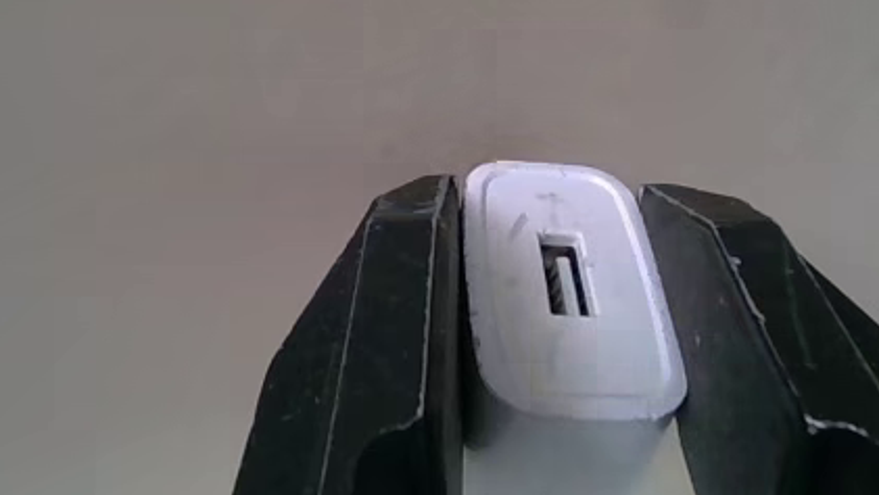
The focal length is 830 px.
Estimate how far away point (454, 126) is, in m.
0.115
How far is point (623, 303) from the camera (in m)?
0.090
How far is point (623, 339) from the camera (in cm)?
8.6
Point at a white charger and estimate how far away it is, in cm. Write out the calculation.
Location: (583, 381)
Opposite edges: (479, 382), (685, 382)
Apparent size = 685 - 479 = 206 px
Real size ≈ 2.1 cm
Distance from the camera = focal length · real size / apparent size = 830 · 2.1 / 206 = 8.5 cm
